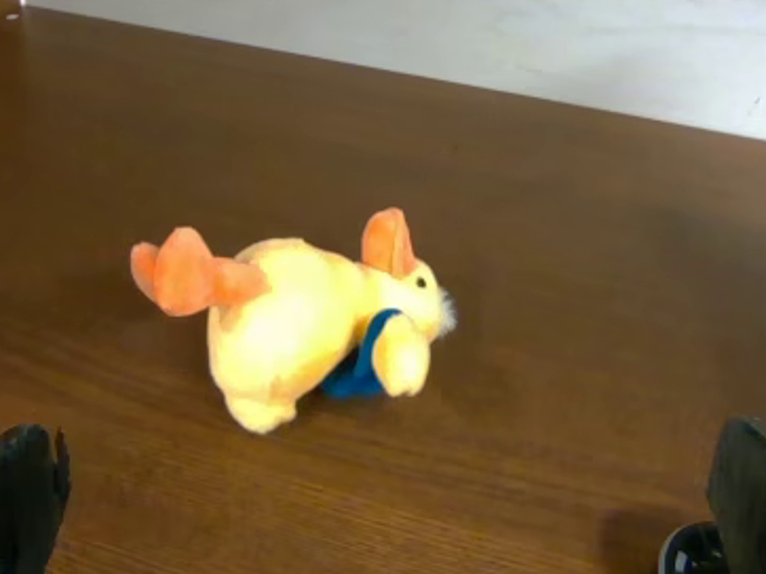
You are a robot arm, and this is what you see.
(1) Along the approach direction, how far must the gripper still advance to reach the yellow plush duck?
[A] 3.6 in
[B] 6.3 in
[C] 19.9 in
[D] 11.2 in
Solution: B
(2) How far should the hand move laterally to line up with the yellow plush duck?
[A] right: 1.1 in
[B] left: 1.1 in
Solution: B
